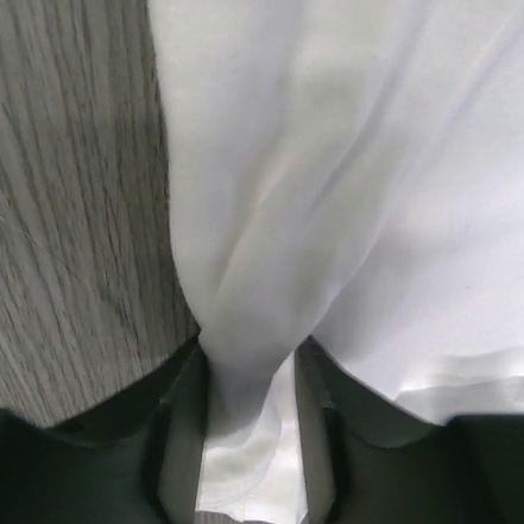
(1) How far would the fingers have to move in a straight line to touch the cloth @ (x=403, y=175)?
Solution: 6.8 centimeters.
